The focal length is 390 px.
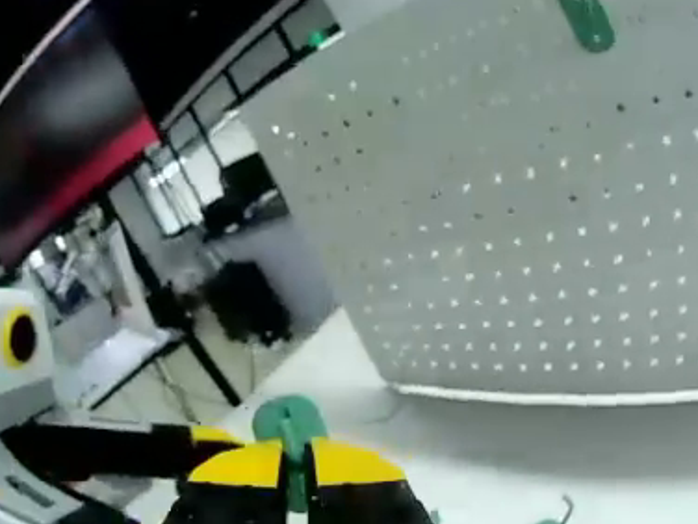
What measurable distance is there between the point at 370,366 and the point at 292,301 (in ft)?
7.258

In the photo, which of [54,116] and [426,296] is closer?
[426,296]

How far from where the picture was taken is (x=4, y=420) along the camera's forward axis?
110mm

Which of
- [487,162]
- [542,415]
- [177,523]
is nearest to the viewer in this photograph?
[177,523]

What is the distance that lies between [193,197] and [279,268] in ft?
11.159

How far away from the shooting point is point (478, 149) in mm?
263

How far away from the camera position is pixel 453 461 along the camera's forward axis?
1.102ft

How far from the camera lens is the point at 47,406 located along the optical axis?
147mm

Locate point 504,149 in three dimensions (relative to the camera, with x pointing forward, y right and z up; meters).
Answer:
(0.252, 0.110, 0.077)

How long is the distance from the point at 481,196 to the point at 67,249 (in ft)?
17.422

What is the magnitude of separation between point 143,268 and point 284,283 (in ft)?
6.010

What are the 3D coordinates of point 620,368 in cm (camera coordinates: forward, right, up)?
(27.5, 24.1, -9.2)

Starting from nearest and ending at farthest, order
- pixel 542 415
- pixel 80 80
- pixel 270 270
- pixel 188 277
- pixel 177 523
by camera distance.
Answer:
pixel 177 523
pixel 542 415
pixel 80 80
pixel 270 270
pixel 188 277

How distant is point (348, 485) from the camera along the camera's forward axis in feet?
0.259

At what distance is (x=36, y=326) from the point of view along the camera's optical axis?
13.8 centimetres

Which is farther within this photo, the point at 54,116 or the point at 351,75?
the point at 54,116

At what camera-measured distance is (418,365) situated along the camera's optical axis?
16.77 inches

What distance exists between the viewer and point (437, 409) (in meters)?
0.413

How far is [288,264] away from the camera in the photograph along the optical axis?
2585mm

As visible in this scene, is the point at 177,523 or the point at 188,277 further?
the point at 188,277

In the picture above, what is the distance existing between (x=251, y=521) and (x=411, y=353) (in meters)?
0.372

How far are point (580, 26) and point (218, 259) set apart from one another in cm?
293.6

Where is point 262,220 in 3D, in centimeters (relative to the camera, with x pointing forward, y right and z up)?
(266.5, -59.3, 28.9)
